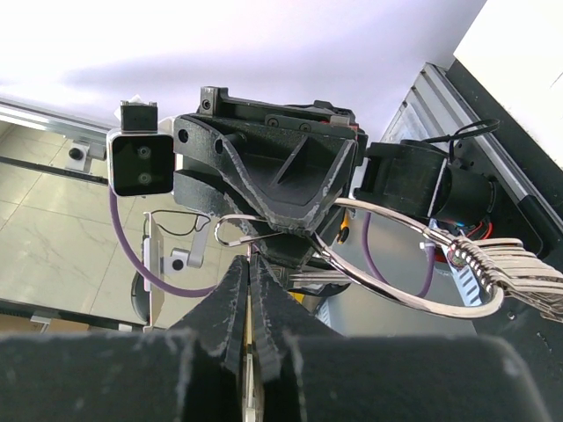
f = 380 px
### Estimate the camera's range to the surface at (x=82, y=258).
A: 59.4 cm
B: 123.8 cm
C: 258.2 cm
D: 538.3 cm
C

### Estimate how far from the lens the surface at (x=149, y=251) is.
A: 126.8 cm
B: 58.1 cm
B

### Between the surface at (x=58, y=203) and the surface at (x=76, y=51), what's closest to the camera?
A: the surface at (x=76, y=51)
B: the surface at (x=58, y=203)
A

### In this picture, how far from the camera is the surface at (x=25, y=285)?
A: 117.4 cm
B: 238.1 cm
B

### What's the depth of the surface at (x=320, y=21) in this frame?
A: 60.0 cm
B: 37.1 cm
A

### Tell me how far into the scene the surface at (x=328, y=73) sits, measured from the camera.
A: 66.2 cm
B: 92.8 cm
A

